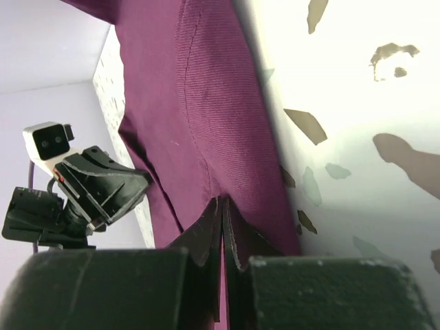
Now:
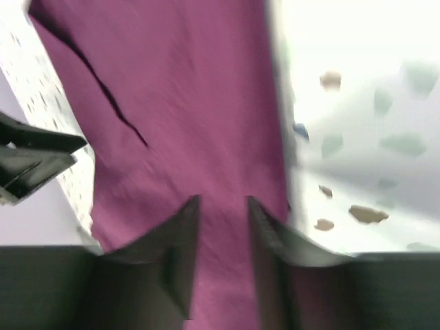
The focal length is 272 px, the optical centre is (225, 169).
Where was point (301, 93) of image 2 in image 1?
out of view
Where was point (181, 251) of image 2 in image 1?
on the gripper
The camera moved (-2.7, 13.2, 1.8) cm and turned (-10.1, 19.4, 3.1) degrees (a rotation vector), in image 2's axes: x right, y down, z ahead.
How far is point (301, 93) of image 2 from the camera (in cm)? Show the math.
Same point in image 1: out of view, so can't triangulate
Depth by eye ≈ 13.5 cm
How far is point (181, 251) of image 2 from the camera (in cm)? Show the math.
Same point in image 1: it moves with the camera, so can't triangulate
Depth by eye ≈ 7.9 cm
